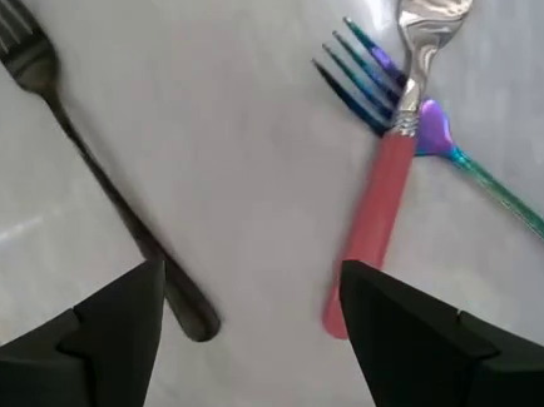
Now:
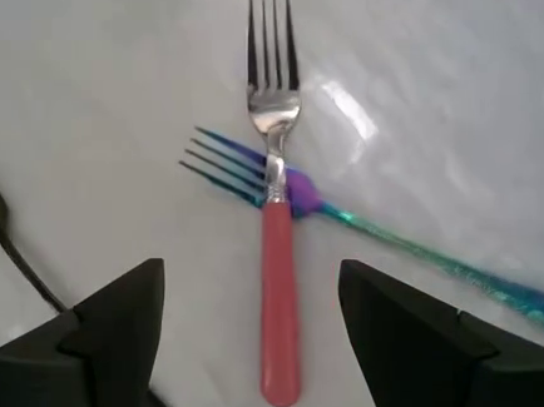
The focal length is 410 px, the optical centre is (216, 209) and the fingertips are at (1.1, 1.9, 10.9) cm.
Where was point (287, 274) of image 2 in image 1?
[388, 215]
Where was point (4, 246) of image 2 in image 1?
[52, 107]
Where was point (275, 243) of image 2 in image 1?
[384, 180]
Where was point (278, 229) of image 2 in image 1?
[394, 166]
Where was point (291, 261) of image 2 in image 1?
[395, 201]
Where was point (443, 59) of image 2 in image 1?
out of view
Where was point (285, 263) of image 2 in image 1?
[389, 203]
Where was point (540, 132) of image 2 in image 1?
out of view
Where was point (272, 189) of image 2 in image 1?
[402, 118]
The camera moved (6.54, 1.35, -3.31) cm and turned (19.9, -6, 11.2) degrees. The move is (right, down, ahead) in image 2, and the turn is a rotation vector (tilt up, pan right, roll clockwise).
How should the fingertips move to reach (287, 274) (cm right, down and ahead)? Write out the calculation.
In image 1: (388, 215)
Lens distortion: small
Corrected for the turn = (388, 215) rotated by (-19.9, 6, -11.2) degrees = (465, 324)
Disparity in x = 465 - 287 = 178 px
Pixels from centre = 465 - 216 = 249 px
Depth = (focal length · move right - pixels from centre · move ahead) / disparity = (410 · 6.54 - 249 · (-3.31)) / 178 = (2681.4 - (-824.19)) / 178 = 3505.59 / 178 = 19.7 cm
Right of the camera = (x - centre x) · depth / focal length = (287 - 216) · 19.7 / 410 = 3.4 cm
Down from the camera = (y - centre y) · depth / focal length = (274 - 209) · 19.7 / 410 = 3.1 cm
From the fingertips = (right, down, depth) - fingertips = (3.4, 3.1, 19.7) - (1.1, 1.9, 10.9) = (2.3, 1.2, 8.8) cm
If I closed now, would that point be between the fingertips? no
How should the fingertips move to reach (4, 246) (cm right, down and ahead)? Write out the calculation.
In image 1: (52, 107)
Lens distortion: small
Corrected for the turn = (52, 107) rotated by (-19.9, 6, -11.2) degrees = (100, 280)
Disparity in x = 100 - 4 = 96 px
Pixels from centre = 100 - 216 = -116 px
Depth = (focal length · move right - pixels from centre · move ahead) / disparity = (410 · 6.54 - (-116) · (-3.31)) / 96 = (2681.4 - 383.96) / 96 = 2297.44 / 96 = 23.9 cm
Right of the camera = (x - centre x) · depth / focal length = (4 - 216) · 23.9 / 410 = -12.4 cm
Down from the camera = (y - centre y) · depth / focal length = (246 - 209) · 23.9 / 410 = 2.2 cm
From the fingertips = (right, down, depth) - fingertips = (-12.4, 2.2, 23.9) - (1.1, 1.9, 10.9) = (-13.5, 0.3, 13.0) cm
If I closed now, would that point be between the fingertips? no
